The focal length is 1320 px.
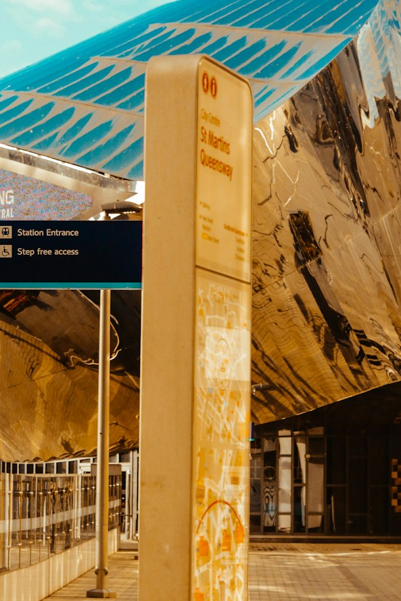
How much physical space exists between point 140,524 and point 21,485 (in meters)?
15.0

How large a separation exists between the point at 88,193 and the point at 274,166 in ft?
19.8

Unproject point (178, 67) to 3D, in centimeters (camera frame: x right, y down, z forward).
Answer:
(-9, -91, 512)

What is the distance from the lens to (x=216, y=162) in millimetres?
5297

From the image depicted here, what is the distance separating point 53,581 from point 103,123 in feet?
60.6

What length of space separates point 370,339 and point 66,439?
51.0 feet

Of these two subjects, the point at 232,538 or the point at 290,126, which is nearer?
the point at 232,538

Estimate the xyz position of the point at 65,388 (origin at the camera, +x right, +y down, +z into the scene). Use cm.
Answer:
(-445, 291, 4364)

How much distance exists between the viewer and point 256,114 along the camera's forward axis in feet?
106

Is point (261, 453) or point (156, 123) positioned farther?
point (261, 453)

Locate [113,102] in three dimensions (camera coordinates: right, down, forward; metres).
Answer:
(-2.60, -5.95, 39.33)

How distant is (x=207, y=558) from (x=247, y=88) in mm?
1967

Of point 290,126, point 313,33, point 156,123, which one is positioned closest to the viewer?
point 156,123

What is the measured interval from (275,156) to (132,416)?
15351 mm

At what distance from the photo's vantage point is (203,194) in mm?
5137

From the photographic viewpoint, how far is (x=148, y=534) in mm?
5026

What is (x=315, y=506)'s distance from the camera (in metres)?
45.6

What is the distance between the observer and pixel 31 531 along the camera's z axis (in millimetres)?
20141

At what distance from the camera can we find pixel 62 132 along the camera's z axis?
38133 mm

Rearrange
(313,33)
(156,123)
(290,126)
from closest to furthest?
1. (156,123)
2. (290,126)
3. (313,33)

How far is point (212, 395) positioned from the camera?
5210 millimetres

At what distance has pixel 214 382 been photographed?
206 inches
